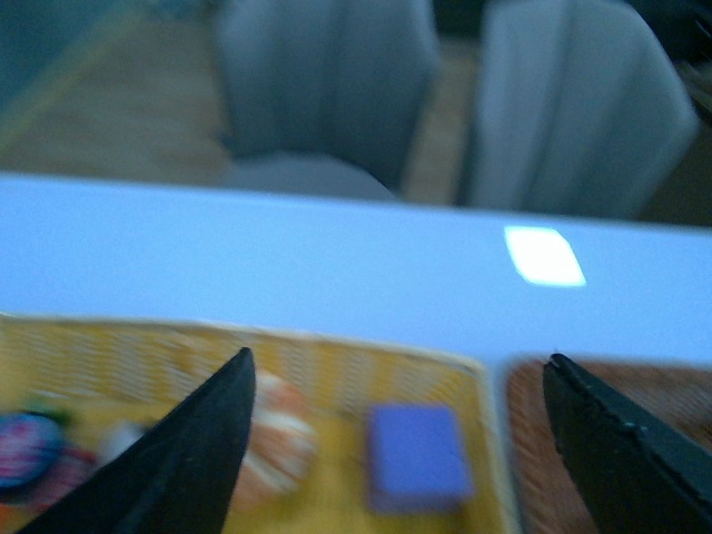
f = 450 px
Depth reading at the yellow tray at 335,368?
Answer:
35.2 centimetres
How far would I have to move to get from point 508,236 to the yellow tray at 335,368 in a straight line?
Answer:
34.4 centimetres
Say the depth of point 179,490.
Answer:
6.7 centimetres
